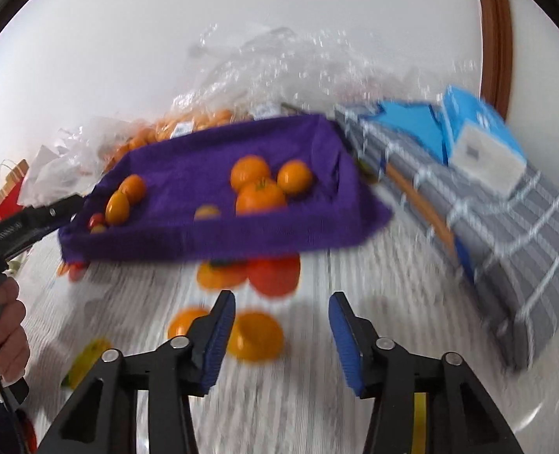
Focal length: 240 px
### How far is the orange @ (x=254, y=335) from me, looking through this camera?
12.1 cm.

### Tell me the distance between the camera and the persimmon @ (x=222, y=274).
18.4 cm.

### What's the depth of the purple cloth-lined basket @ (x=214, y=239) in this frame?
18.2 cm.

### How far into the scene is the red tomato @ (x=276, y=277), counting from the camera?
17.5 cm.

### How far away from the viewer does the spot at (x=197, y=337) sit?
7.7 cm.

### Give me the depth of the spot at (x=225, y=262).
19.2 cm.

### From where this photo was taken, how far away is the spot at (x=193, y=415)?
10.6 cm.

